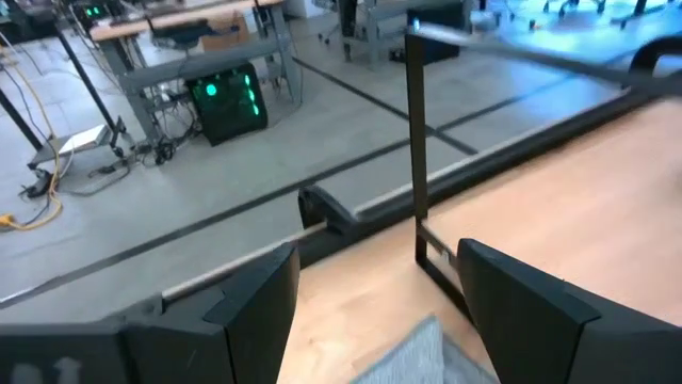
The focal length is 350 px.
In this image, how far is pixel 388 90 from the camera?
291.8cm

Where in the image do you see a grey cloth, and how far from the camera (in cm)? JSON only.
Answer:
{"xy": [427, 357], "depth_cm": 19.0}

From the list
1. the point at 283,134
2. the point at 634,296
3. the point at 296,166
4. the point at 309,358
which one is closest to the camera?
the point at 634,296

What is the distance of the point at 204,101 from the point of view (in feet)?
7.841

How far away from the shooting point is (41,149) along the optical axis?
8.614 ft

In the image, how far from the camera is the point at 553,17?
3595 mm

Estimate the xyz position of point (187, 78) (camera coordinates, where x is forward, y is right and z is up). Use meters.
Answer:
(2.281, -1.047, 0.777)

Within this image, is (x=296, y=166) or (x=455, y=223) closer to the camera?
(x=455, y=223)

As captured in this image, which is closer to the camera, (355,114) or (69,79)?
(355,114)

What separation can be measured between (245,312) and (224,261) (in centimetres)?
163.1

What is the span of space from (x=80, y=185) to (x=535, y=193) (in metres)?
2.862

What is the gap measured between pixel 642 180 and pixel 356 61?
3.717 metres

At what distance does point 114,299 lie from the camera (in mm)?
1495

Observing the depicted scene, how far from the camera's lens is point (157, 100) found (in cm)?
251.5

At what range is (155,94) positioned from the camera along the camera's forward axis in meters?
2.486

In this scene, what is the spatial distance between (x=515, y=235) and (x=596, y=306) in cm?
18.5

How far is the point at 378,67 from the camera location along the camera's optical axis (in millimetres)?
3444

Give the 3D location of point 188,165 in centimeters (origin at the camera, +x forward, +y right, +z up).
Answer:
(235.0, -106.9, 20.2)
